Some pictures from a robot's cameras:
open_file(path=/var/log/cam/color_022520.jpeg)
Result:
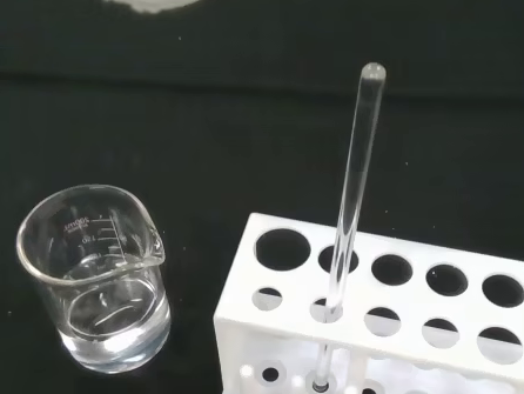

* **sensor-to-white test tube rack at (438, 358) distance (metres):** 0.331
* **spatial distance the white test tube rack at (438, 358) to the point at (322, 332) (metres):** 0.056
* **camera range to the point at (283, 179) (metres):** 0.530
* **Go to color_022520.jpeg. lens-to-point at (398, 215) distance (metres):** 0.504
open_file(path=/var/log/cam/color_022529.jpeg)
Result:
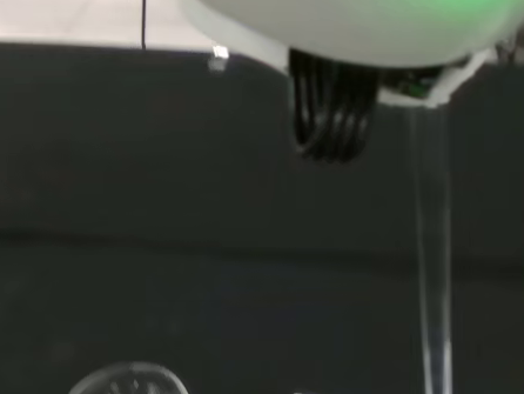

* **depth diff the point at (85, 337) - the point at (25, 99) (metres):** -0.254
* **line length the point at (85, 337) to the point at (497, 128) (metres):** 0.445
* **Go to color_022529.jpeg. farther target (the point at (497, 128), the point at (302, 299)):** point at (497, 128)
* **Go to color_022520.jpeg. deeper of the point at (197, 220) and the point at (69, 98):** point at (69, 98)
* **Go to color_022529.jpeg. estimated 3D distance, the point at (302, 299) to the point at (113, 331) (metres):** 0.143
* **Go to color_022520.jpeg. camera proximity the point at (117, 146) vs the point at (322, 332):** point at (322, 332)
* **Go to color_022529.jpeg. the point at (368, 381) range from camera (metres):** 0.490
